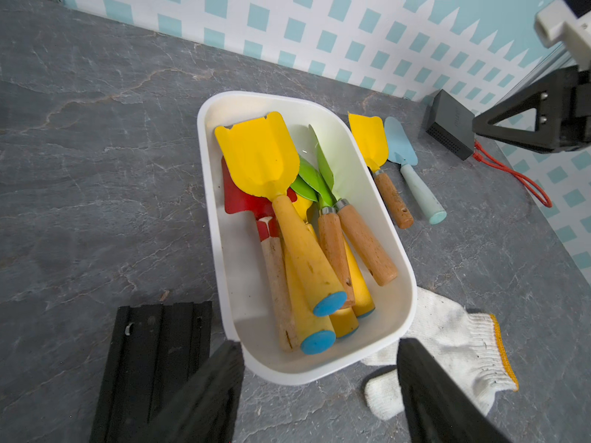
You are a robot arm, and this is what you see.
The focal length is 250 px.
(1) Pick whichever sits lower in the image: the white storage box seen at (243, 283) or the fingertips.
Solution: In the image, the fingertips appear lower than the white storage box seen at (243, 283).
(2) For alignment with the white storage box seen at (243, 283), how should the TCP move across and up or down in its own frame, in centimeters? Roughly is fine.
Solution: Aligning the claw with the white storage box seen at (243, 283) in the gripper's own frame takes 7 centimeters left and 7 centimeters down.
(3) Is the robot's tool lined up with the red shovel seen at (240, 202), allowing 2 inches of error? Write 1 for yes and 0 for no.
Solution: 0
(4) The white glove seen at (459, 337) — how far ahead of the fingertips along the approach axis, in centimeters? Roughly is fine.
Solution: About 13 centimeters along the axis.
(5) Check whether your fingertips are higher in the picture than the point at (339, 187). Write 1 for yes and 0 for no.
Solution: 0.
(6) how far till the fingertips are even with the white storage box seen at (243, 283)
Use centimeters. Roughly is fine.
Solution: 11 centimeters in the pointing direction.
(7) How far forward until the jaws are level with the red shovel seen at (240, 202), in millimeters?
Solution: The red shovel seen at (240, 202) is 148 millimeters ahead.
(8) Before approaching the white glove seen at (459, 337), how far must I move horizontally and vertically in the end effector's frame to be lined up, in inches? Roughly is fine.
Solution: To line the gripper up with the white glove seen at (459, 337) in its own frame, it should move 6 inches right and 6 inches down.
